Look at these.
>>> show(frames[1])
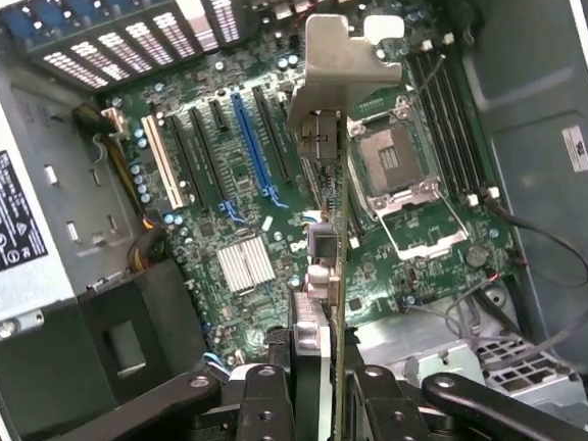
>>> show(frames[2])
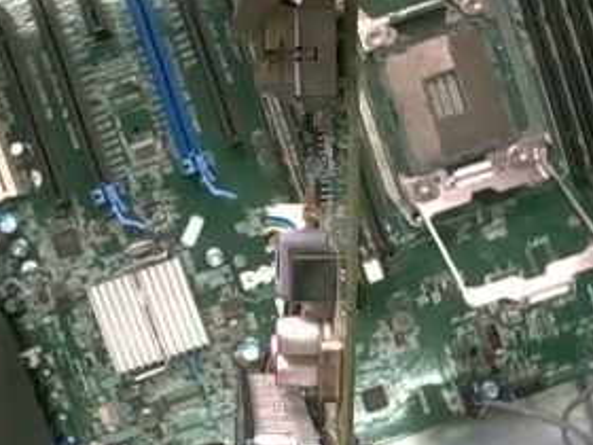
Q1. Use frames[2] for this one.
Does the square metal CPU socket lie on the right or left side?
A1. right

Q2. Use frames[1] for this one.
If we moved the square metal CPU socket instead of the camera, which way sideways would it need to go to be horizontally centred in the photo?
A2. left

